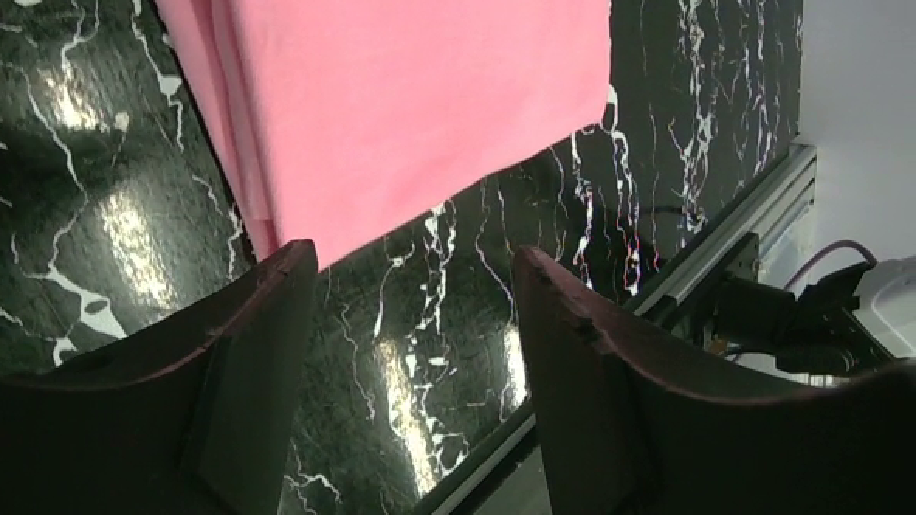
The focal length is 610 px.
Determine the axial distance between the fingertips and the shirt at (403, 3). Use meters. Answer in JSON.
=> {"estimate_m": 0.143}
